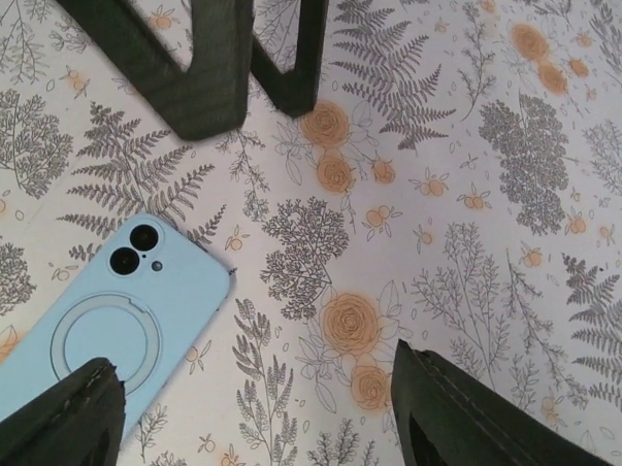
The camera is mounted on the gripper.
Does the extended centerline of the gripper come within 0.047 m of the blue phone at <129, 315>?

no

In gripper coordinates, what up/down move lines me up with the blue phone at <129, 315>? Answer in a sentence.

The up/down offset of the blue phone at <129, 315> from the tool axis, in gripper coordinates, is 8.3 cm down.

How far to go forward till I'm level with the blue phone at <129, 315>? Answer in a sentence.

The forward offset of the blue phone at <129, 315> from the gripper's fingertips along the gripper's pointing direction is 12.9 cm.

